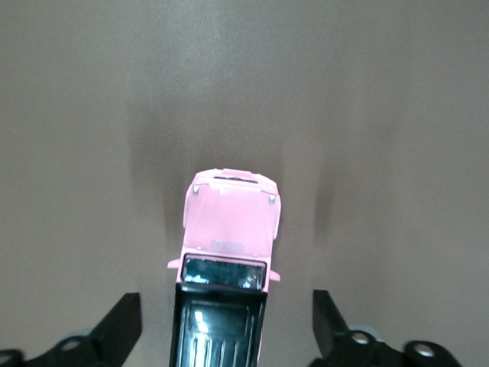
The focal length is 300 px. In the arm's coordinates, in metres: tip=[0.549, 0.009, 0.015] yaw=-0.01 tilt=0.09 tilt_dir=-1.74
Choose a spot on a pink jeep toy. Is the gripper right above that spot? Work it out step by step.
Pink jeep toy: pixel (227, 260)
Spot straight below the gripper: (228, 298)
Offset right in the picture ≈ 0.002 m
Offset up in the picture ≈ 0.030 m
Picture right, in the arm's axes = (cos(yaw), sin(yaw)) = (cos(-0.01), sin(-0.01)) = (1.000, -0.010)
Picture up, in the arm's axes = (-sin(yaw), cos(yaw)) = (0.010, 1.000)
Move = offset right · picture right + offset up · picture up = 0.002 · (1.000, -0.010) + 0.030 · (0.010, 1.000) = (0.002, 0.030) m
Target = tip + move = (0.549, 0.009) + (0.002, 0.030) = (0.551, 0.039) m
Distance to move = √(0.002² + 0.030²) = 0.030 m
Lined up (within 0.02 m)? 0.030 ≥ 0.02, so no
